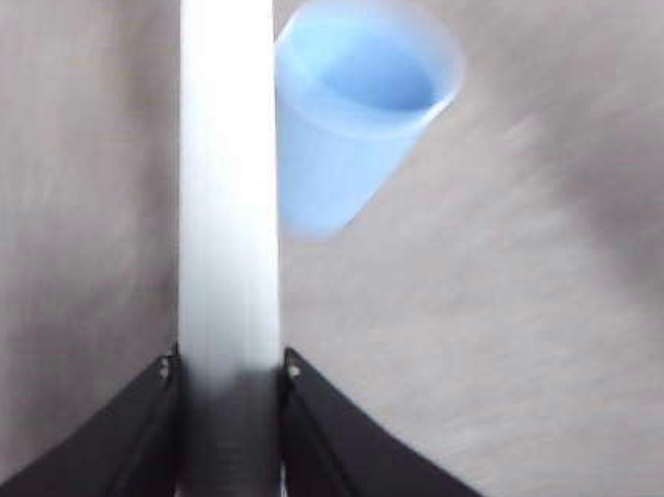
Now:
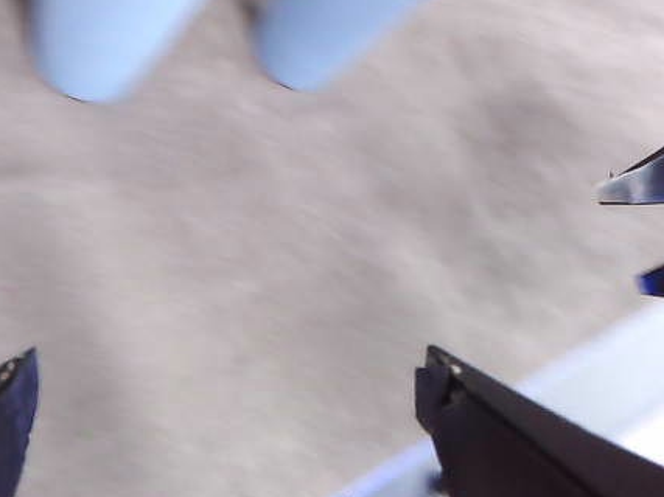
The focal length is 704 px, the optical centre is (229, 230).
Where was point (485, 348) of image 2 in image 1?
out of view
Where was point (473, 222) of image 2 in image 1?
out of view
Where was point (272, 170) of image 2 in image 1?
[511, 313]
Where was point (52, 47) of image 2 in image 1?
[287, 193]
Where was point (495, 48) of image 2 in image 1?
out of view
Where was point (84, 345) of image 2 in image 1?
hidden
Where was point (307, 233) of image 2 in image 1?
[550, 387]
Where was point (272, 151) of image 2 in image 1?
[512, 293]
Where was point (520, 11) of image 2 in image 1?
out of view
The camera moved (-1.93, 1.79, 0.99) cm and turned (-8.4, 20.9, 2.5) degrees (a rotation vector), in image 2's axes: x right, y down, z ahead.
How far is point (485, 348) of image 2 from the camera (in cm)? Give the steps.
Match in image 1: out of view, so can't triangulate
Depth by eye ≈ 41.9 cm
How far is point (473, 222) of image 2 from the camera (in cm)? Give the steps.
Match in image 1: out of view, so can't triangulate
Depth by eye ≈ 46.7 cm
